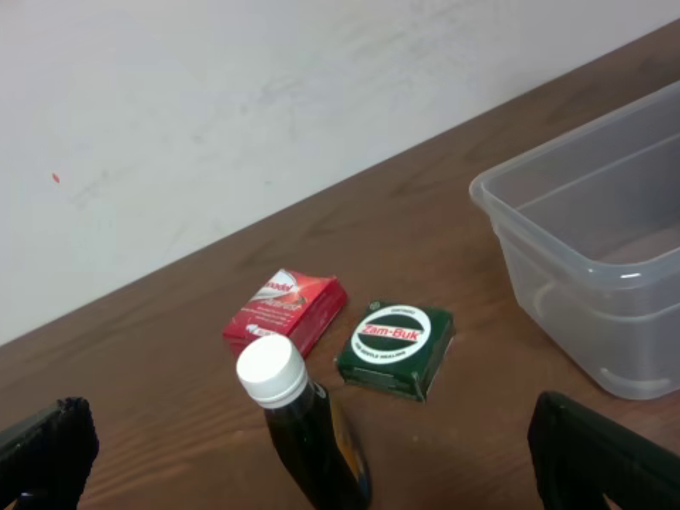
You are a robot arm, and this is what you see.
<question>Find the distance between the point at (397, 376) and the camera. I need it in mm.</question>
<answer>approximately 300mm</answer>
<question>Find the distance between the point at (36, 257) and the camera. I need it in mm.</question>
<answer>approximately 589mm</answer>
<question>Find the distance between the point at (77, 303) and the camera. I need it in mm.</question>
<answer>approximately 631mm</answer>
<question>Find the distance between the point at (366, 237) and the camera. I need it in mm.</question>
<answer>approximately 498mm</answer>
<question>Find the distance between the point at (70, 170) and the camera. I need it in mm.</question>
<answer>approximately 553mm</answer>
